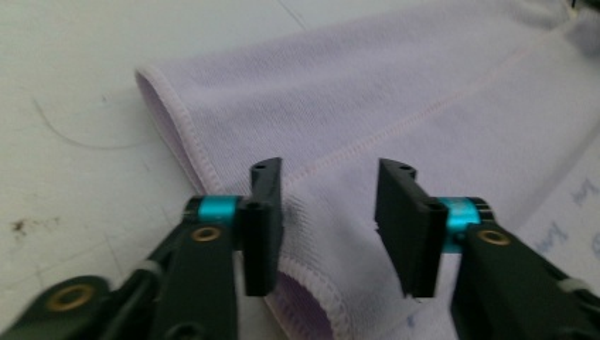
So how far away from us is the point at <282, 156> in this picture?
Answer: 12.7 cm.
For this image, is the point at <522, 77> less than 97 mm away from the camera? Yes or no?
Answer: No.
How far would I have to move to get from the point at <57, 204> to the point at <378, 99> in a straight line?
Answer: 15.6 cm.
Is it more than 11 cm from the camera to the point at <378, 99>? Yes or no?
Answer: Yes.
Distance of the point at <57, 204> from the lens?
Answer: 10.6 cm.
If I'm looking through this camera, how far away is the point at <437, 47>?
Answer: 22.3 cm.
